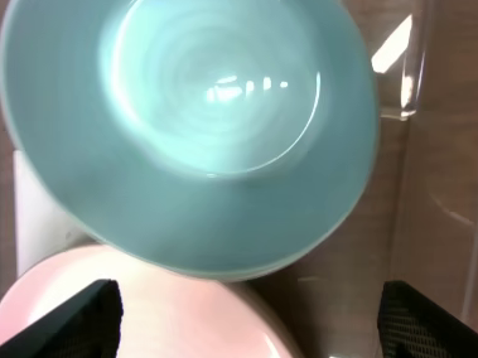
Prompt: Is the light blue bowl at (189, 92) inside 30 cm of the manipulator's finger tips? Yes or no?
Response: yes

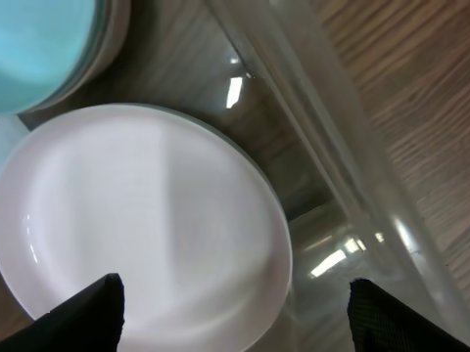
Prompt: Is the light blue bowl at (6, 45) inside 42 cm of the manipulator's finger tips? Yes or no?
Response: yes

